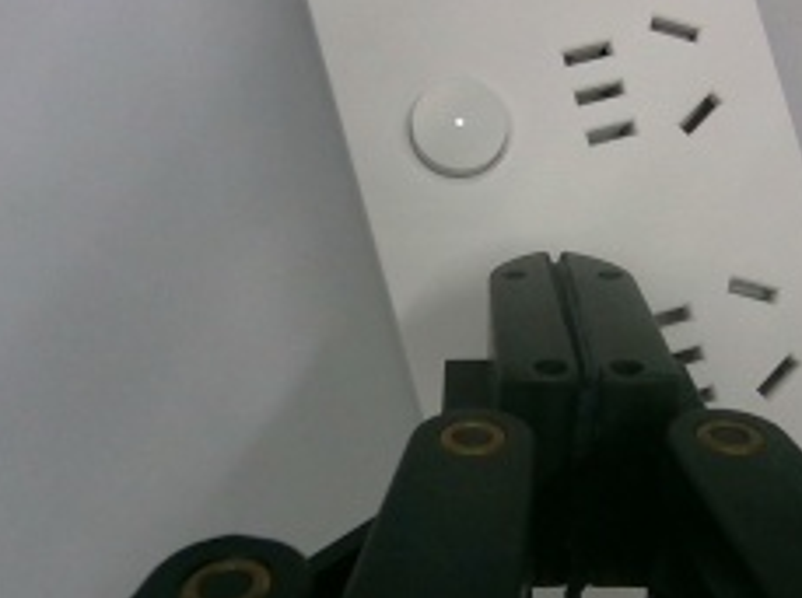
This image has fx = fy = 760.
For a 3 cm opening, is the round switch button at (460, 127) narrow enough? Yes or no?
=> yes
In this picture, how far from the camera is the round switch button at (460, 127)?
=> The round switch button at (460, 127) is at a depth of 11.3 cm.
